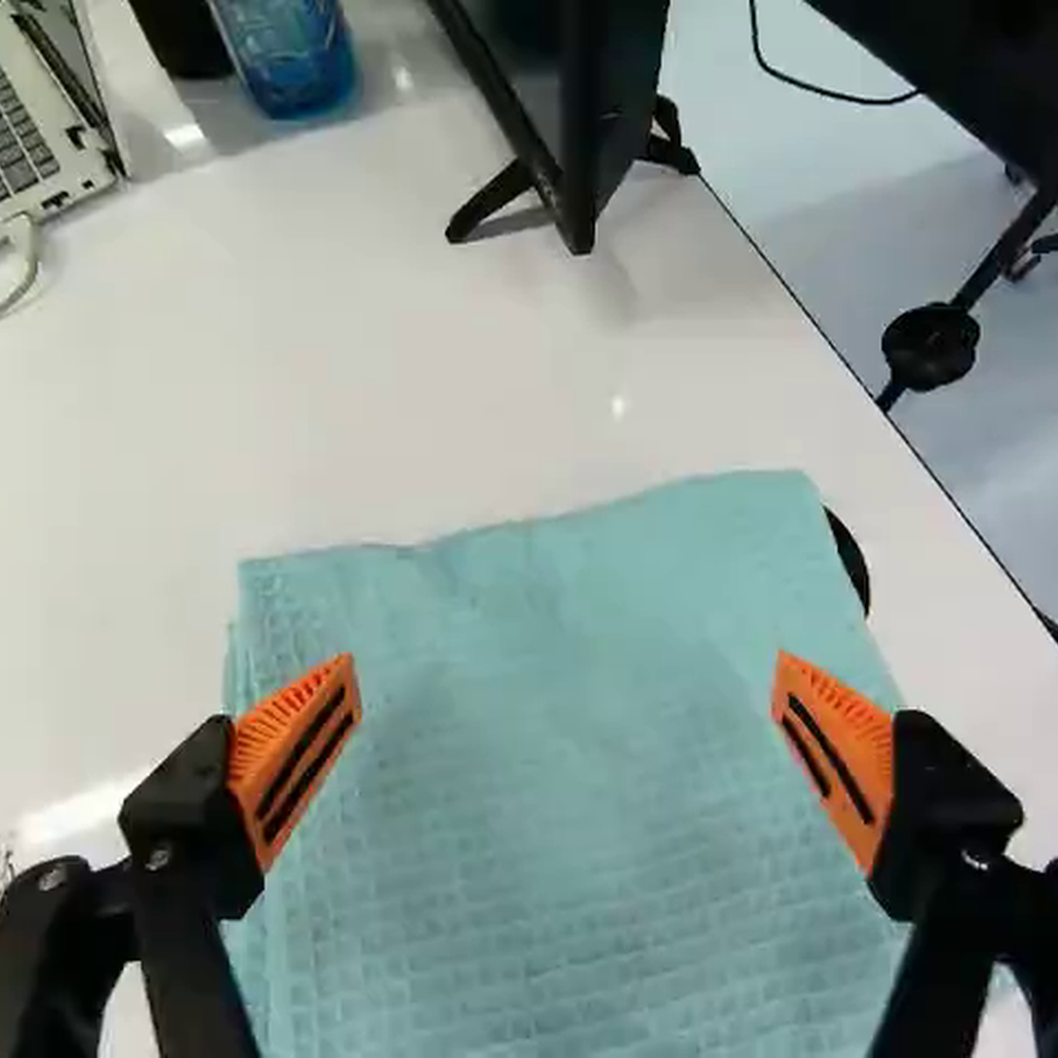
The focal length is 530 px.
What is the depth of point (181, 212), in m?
0.30
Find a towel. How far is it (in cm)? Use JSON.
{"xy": [574, 772], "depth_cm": 18.9}
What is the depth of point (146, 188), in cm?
31.3
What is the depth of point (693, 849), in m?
0.18
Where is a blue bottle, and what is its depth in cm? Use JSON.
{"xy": [285, 51], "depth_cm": 30.3}
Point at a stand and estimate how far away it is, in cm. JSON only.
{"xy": [574, 113], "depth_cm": 18.7}
